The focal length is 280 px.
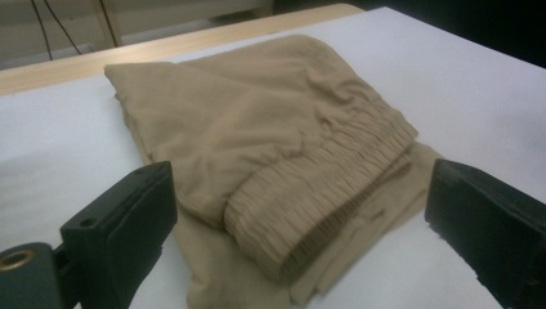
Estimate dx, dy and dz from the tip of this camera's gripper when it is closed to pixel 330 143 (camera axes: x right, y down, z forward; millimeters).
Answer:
(35, -16, 108)

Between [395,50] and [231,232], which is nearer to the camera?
[231,232]

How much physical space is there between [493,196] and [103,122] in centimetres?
28.4

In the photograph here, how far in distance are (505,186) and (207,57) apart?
30.5 cm

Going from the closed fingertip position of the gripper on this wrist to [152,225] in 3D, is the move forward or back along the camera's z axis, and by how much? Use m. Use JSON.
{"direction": "back", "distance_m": 0.036}

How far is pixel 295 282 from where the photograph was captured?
16.2 cm

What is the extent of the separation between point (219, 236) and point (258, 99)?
0.133 meters

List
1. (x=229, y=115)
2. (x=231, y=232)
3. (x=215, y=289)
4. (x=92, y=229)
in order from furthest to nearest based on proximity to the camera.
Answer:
(x=229, y=115) > (x=231, y=232) > (x=215, y=289) > (x=92, y=229)

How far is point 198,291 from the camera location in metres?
0.135

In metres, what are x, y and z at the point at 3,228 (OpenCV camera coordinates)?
(-0.176, 0.048, 0.181)

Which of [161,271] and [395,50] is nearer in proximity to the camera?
[161,271]

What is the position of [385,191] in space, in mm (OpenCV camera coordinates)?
(85, 28, 211)

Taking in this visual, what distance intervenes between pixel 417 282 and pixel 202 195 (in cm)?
14.5

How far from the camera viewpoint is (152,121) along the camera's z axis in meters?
0.212

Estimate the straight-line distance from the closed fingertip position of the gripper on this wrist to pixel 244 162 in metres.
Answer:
0.065

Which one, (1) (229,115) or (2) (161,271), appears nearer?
(2) (161,271)

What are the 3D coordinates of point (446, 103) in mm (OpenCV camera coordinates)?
(200, -59, 322)

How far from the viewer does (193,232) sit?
6.17 inches

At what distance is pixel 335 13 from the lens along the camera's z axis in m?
0.547

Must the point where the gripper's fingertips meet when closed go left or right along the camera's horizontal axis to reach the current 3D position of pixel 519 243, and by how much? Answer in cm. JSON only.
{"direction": "right", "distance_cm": 4.6}

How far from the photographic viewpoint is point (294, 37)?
33.0 cm

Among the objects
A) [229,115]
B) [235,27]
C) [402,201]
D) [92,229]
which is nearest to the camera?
[92,229]

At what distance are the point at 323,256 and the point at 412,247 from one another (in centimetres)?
6.8

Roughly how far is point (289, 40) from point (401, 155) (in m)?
0.192

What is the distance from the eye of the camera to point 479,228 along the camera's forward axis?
7.2cm

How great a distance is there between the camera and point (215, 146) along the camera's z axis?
209mm

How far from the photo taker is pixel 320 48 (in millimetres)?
305
